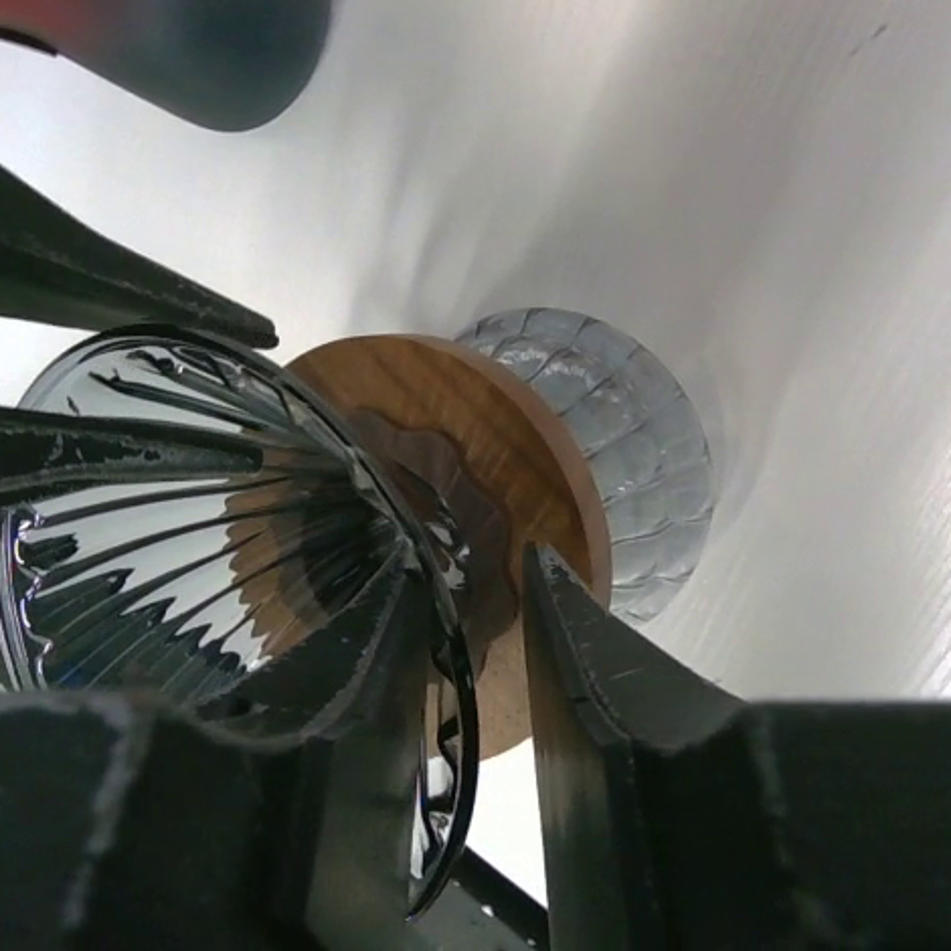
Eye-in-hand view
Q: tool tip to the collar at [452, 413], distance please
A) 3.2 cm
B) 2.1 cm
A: A) 3.2 cm
